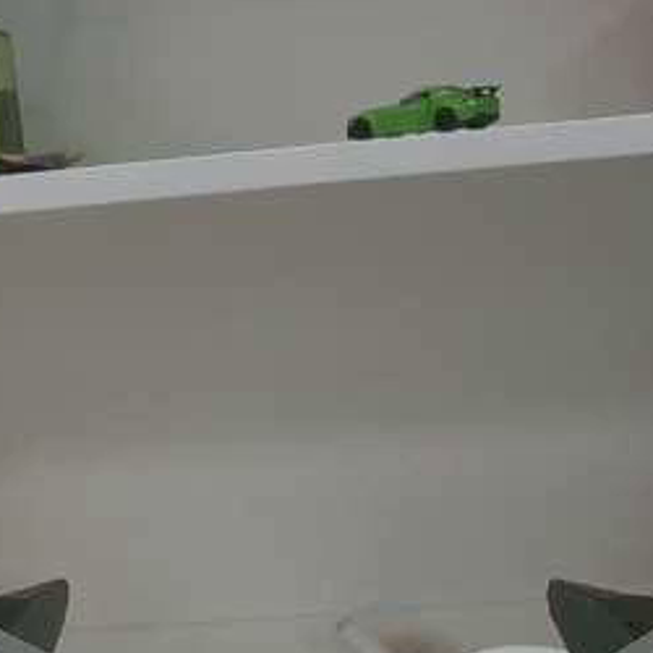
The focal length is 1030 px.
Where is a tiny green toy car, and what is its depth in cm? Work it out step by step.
Position in the image: (442, 108)
Edge pixels: (354, 118), (500, 102)
Size in the image = sqrt((500 - 354)^2 + (118 - 102)^2) = 147 px
Actual size ≈ 7.6 cm
Depth = focal length * actual size / size in the image = 1030 * 7.6 / 147 = 53.3 cm
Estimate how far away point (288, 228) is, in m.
0.731
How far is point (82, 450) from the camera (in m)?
0.771
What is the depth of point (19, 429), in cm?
77.1
